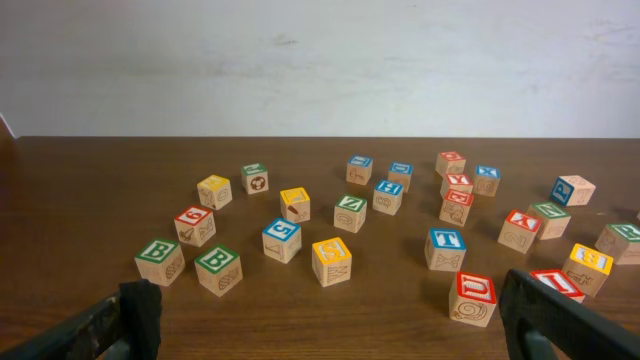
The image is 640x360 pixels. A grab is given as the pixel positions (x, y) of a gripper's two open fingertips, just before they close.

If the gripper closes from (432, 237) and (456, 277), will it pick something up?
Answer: Yes

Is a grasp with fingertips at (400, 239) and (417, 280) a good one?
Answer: No

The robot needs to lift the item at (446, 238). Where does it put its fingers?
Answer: [[415, 253], [468, 257]]

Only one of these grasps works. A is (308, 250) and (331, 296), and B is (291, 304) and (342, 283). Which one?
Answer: A

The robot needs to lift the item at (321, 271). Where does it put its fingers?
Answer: [[305, 275], [354, 261]]

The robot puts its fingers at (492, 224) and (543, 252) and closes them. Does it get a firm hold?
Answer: Yes

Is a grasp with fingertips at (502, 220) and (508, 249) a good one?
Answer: Yes

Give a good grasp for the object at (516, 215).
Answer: [[493, 226], [542, 247]]

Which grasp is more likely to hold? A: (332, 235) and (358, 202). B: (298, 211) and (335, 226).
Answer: A

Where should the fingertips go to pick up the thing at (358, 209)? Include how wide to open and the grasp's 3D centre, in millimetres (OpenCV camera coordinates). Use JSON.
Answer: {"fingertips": [[331, 212], [370, 225]], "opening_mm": 52, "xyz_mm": [36, 46, 393]}

